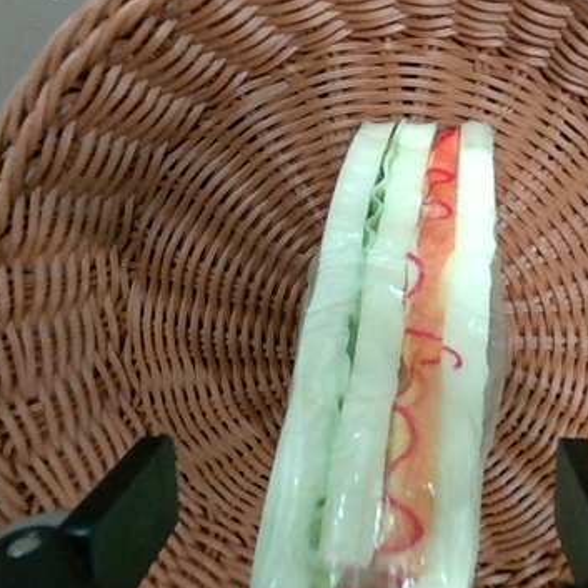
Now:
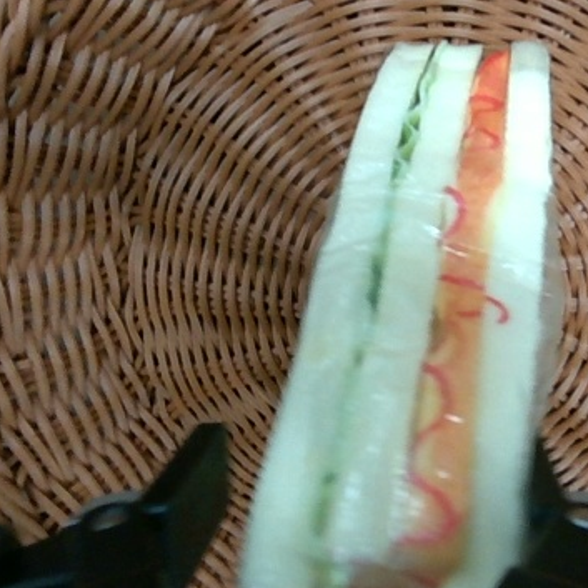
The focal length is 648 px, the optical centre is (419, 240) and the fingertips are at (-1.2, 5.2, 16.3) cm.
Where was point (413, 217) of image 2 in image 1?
[382, 281]
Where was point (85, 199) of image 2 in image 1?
[89, 257]
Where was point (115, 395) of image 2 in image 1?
[116, 431]
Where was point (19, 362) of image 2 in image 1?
[32, 405]
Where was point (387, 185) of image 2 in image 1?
[359, 253]
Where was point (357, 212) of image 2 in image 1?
[334, 277]
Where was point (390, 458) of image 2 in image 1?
[369, 484]
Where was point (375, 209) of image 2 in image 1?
[350, 274]
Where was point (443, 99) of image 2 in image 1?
[404, 174]
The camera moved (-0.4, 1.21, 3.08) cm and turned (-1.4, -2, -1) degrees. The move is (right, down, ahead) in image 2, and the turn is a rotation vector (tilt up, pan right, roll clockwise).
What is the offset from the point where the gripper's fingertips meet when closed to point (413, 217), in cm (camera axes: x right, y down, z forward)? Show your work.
In image 1: (382, 281)
Lens distortion: small
Without the rotation = (382, 281) rotated by (1.4, 2, 1) degrees = (404, 265)
Shift in y = 265 - 217 = 48 px
Pixels from centre = 265 - 240 = 25 px
Depth = (focal length * move down - pixels from centre * move ahead) / shift = (648 * 1.21 - 25 * 3.08) / 48 = (784.08 - 77) / 48 = 707.08 / 48 = 14.7 cm
Right of the camera = (x - centre x) * depth / focal length = (413 - 419) * 14.7 / 648 = -0.1 cm
Down from the camera = (y - centre y) * depth / focal length = (217 - 240) * 14.7 / 648 = -0.5 cm
Offset = (right, down, depth) - fingertips = (-0.1, -0.5, 14.7) - (-1.2, 5.2, 16.3) = (1.1, -5.7, -1.6) cm
Between the fingers? no
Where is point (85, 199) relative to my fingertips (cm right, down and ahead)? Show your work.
In image 1: (89, 257)
Lens distortion: small
Without the rotation = (89, 257) rotated by (1.4, 2, 1) degrees = (117, 236)
Shift in y = 236 - 199 = 37 px
Pixels from centre = 236 - 240 = -4 px
Depth = (focal length * move down - pixels from centre * move ahead) / shift = (648 * 1.21 - (-4) * 3.08) / 37 = (784.08 - (-12.32)) / 37 = 796.4 / 37 = 21.5 cm
Right of the camera = (x - centre x) * depth / focal length = (85 - 419) * 21.5 / 648 = -11.1 cm
Down from the camera = (y - centre y) * depth / focal length = (199 - 240) * 21.5 / 648 = -1.4 cm
Offset = (right, down, depth) - fingertips = (-11.1, -1.4, 21.5) - (-1.2, 5.2, 16.3) = (-9.9, -6.6, 5.2) cm
Between the fingers? no
